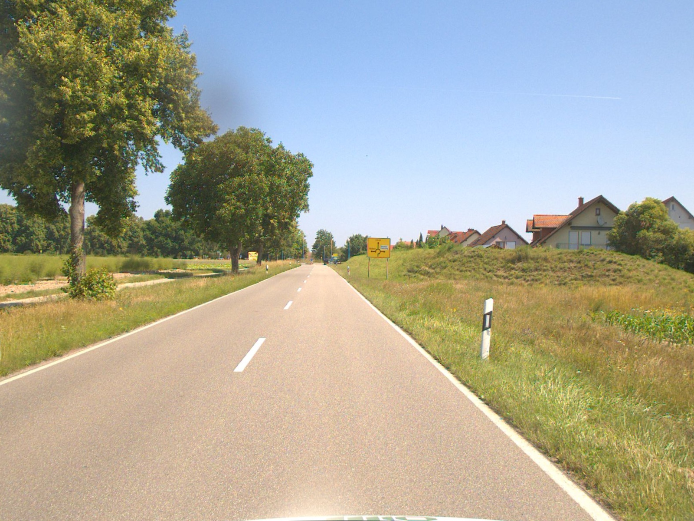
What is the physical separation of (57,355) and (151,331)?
3.91 meters

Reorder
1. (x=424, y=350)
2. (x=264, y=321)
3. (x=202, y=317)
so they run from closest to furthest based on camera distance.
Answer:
1. (x=424, y=350)
2. (x=264, y=321)
3. (x=202, y=317)

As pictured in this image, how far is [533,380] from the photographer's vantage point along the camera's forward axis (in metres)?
8.09

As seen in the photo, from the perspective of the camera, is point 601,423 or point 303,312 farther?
point 303,312

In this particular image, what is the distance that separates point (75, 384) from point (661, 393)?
677 cm

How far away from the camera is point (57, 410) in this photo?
7.16 meters

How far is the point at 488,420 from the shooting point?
6.92 m

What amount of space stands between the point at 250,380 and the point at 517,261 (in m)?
45.3

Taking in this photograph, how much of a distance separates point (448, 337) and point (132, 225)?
549 inches

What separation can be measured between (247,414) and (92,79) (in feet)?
43.8

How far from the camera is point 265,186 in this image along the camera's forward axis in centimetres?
5343

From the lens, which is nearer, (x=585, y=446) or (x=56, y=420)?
(x=585, y=446)

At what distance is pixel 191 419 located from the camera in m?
6.63

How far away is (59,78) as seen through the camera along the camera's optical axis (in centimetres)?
1712

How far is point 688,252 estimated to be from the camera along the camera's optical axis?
53865mm

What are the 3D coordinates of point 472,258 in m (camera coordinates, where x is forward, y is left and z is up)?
(54.61, -9.74, 0.10)

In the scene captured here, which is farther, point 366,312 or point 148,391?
point 366,312

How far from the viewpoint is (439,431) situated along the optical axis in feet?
20.9

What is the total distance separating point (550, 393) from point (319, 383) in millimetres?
2722

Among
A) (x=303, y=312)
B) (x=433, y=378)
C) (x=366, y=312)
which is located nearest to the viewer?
(x=433, y=378)

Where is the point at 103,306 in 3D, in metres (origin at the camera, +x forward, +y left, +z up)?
(19.12, 6.65, -1.19)

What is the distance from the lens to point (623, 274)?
153 feet

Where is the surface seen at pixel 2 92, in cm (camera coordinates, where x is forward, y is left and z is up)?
(1776, 876, 407)
